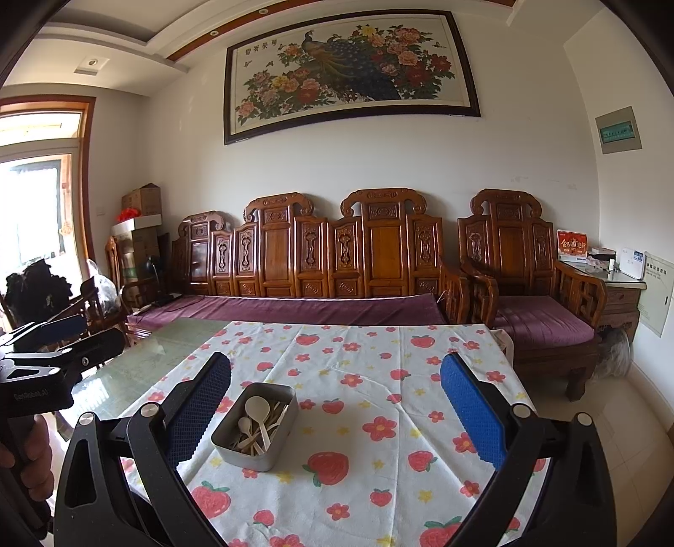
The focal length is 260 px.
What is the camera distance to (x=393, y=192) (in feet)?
4.78

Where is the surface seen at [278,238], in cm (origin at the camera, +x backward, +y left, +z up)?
(-167.2, 37.8, 29.8)

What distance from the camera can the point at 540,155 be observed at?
3.808 ft

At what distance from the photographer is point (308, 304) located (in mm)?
1495

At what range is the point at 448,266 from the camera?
1.26 meters

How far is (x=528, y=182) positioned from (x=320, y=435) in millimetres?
1784

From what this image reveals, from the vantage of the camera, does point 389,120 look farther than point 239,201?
No

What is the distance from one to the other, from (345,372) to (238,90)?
6.740 feet

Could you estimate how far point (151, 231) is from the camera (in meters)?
1.78

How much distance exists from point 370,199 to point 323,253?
44.2cm

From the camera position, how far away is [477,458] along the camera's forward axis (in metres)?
0.34

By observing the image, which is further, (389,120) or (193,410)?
(389,120)

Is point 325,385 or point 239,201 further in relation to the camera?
point 239,201

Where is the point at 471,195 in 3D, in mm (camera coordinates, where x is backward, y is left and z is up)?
(-1379, -839, 544)

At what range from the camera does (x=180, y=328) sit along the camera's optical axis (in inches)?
38.98

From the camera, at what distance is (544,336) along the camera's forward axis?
2.658 ft

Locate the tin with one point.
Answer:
[249,452]

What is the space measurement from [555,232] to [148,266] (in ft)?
9.71
